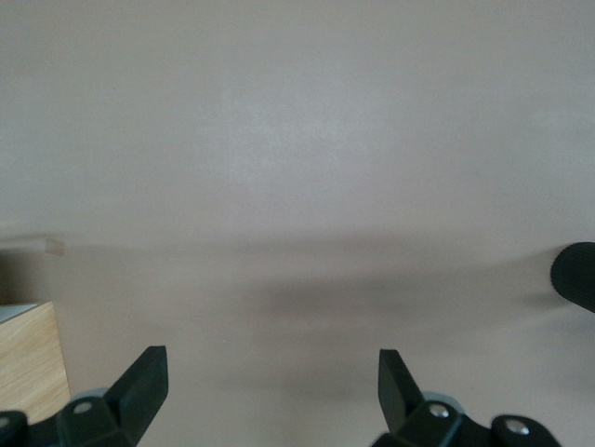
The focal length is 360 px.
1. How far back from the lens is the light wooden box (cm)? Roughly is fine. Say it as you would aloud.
Fifty-two centimetres.
